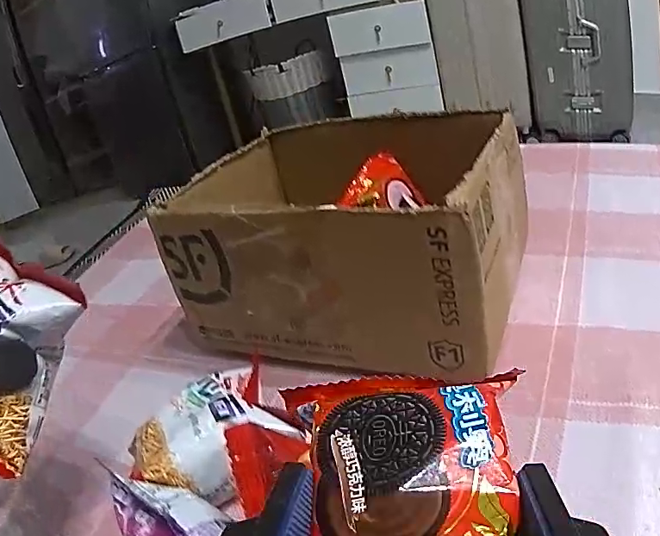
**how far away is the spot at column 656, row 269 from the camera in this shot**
33.3 cm.

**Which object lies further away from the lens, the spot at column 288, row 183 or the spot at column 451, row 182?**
The spot at column 288, row 183.

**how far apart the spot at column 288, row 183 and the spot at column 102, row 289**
25.2 cm.

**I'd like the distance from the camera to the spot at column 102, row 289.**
56.5 cm.

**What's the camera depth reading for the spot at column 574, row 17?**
184.1 cm.

